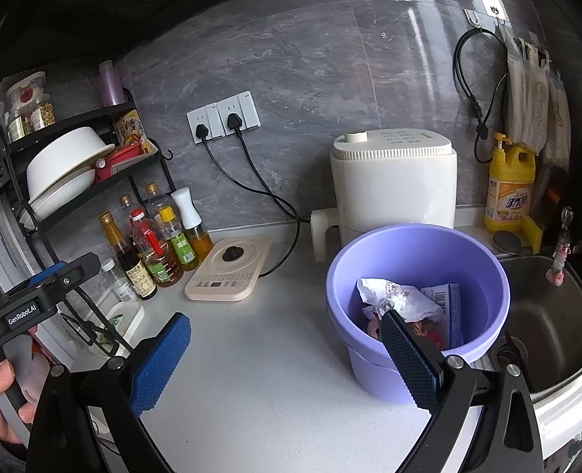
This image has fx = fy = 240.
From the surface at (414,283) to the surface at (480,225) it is 0.371m.
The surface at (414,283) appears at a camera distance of 0.304m.
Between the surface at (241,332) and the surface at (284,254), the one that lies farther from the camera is the surface at (284,254).
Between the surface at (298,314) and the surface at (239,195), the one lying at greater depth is the surface at (239,195).
